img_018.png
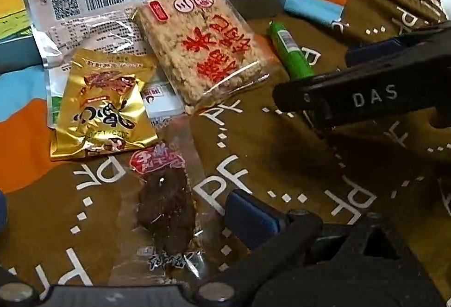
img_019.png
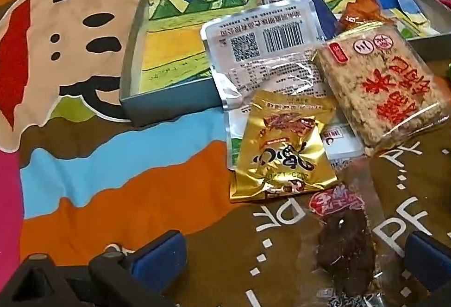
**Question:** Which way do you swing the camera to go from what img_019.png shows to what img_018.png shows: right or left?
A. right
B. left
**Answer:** A. right

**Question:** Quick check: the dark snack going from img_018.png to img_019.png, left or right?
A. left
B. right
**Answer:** B. right

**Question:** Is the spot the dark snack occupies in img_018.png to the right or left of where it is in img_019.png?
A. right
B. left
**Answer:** B. left

